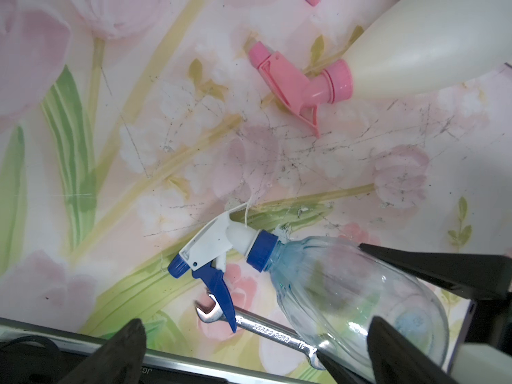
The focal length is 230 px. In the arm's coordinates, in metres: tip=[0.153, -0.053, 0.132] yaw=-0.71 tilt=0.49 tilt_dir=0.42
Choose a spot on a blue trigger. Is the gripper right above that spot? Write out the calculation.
Blue trigger: pixel (211, 276)
Spot straight below the gripper: (228, 254)
Gap right in the image: about -0.016 m
Gap up in the image: about -0.011 m
Image right, in the arm's axes = (cos(yaw), sin(yaw)) = (cos(-0.71), sin(-0.71)) = (0.758, -0.652)
Image up, in the arm's axes = (-sin(yaw), cos(yaw)) = (0.652, 0.758)
Move = gap right * image right + gap up * image up = -0.016 * (0.758, -0.652) + (-0.011) * (0.652, 0.758) = (-0.019, 0.002) m
Target = tip + move = (0.153, -0.053) + (-0.019, 0.002) = (0.134, -0.051) m
Distance to move = sqrt((-0.019)^2 + 0.002^2) = 0.019 m
Lined up (within 0.02 m)? 0.019 < 0.02, so yes
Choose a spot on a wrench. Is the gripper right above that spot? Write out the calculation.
Wrench: pixel (252, 322)
Spot straight below the gripper: (228, 254)
Gap right in the image: about 0.022 m
Gap up in the image: about -0.061 m
Image right, in the arm's axes = (cos(yaw), sin(yaw)) = (cos(-0.71), sin(-0.71)) = (0.758, -0.652)
Image up, in the arm's axes = (-sin(yaw), cos(yaw)) = (0.652, 0.758)
Move = gap right * image right + gap up * image up = 0.022 * (0.758, -0.652) + (-0.061) * (0.652, 0.758) = (-0.023, -0.061) m
Target = tip + move = (0.153, -0.053) + (-0.023, -0.061) = (0.130, -0.114) m
Distance to move = sqrt((-0.023)^2 + (-0.061)^2) = 0.065 m
Lined up (within 0.02 m)? 0.065 >= 0.02, so no
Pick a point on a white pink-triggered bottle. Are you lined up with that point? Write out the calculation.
White pink-triggered bottle: pixel (432, 43)
Spot straight below the gripper: (228, 254)
Gap right in the image: about 0.144 m
Gap up in the image: about 0.154 m
Image right, in the arm's axes = (cos(yaw), sin(yaw)) = (cos(-0.71), sin(-0.71)) = (0.758, -0.652)
Image up, in the arm's axes = (-sin(yaw), cos(yaw)) = (0.652, 0.758)
Move = gap right * image right + gap up * image up = 0.144 * (0.758, -0.652) + 0.154 * (0.652, 0.758) = (0.210, 0.023) m
Target = tip + move = (0.153, -0.053) + (0.210, 0.023) = (0.363, -0.030) m
Distance to move = sqrt(0.210^2 + 0.023^2) = 0.211 m
Lined up (within 0.02 m)? 0.211 >= 0.02, so no
